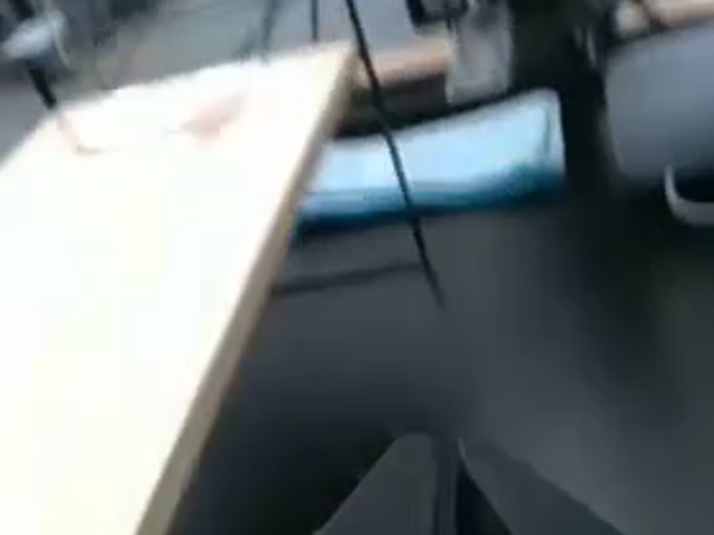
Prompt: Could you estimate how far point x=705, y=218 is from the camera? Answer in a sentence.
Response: That's 18.5 in.

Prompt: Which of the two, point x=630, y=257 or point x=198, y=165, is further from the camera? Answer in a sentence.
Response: Point x=630, y=257 is the farther one.

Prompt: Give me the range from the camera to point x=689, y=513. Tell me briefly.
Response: Approximately 12.8 in.

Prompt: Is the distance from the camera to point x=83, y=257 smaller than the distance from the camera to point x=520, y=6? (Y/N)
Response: Y.

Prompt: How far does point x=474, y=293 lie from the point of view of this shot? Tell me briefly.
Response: Roughly 19.0 in.

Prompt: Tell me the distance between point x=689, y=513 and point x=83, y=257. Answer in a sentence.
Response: It comes to 10.7 in.

